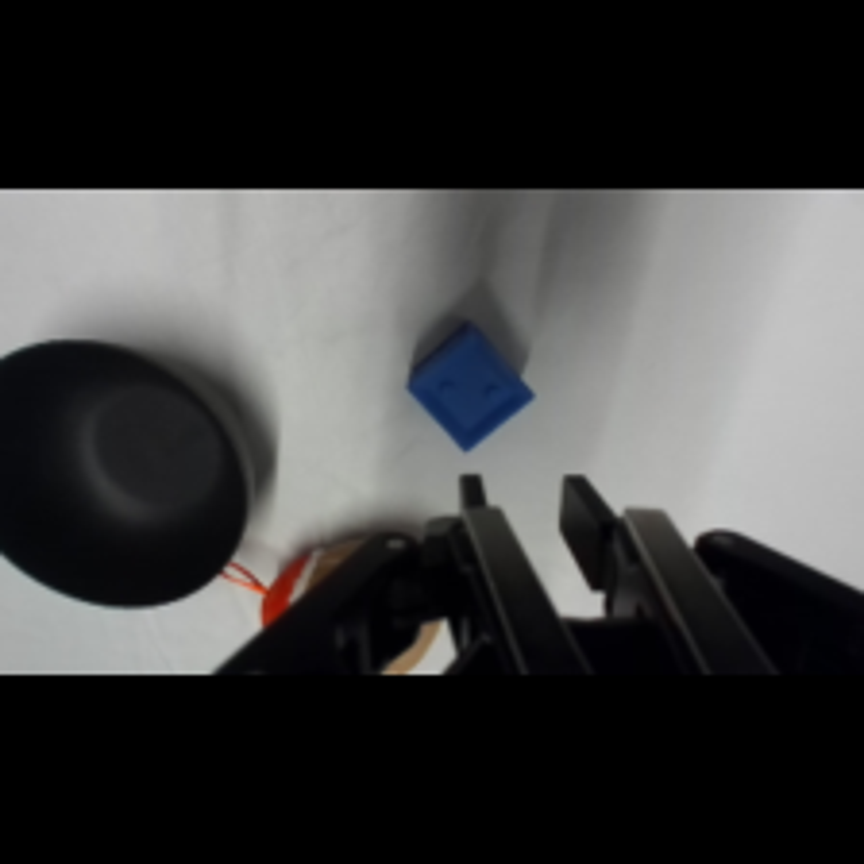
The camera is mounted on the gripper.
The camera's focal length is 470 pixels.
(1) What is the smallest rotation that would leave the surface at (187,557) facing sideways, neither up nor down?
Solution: ~26 degrees
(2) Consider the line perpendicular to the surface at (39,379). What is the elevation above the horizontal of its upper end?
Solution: ~19 degrees
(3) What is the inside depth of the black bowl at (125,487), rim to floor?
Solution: ~5.8 cm
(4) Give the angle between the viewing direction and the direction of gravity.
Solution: ~17 degrees
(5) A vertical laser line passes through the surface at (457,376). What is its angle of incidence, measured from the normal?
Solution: ~5 degrees
